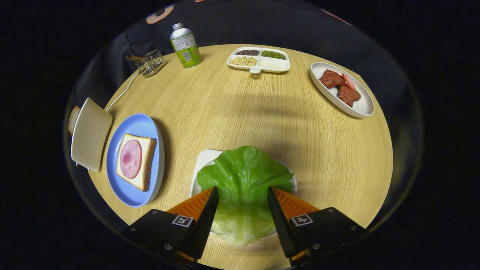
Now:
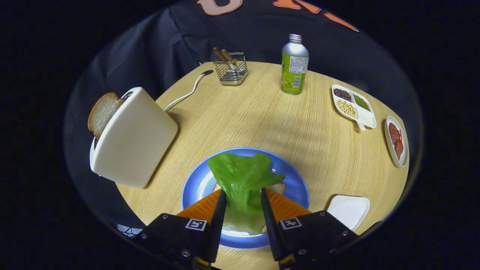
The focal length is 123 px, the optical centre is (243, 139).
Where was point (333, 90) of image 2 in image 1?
[238, 52]
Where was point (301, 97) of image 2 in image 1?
[198, 66]
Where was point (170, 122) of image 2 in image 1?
[107, 117]
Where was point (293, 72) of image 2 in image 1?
[179, 50]
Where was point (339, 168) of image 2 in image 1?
[217, 117]
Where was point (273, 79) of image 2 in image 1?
hidden
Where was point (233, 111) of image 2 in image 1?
[143, 95]
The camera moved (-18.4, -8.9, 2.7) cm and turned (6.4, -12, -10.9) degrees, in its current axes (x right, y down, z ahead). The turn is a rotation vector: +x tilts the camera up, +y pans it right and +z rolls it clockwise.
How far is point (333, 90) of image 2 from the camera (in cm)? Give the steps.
Same point in image 1: (238, 52)
Lens distortion: too large to triangulate
Estimated depth: about 27.6 cm
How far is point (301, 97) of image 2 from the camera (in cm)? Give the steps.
Same point in image 1: (198, 66)
Lens distortion: too large to triangulate
Estimated depth: about 29.1 cm
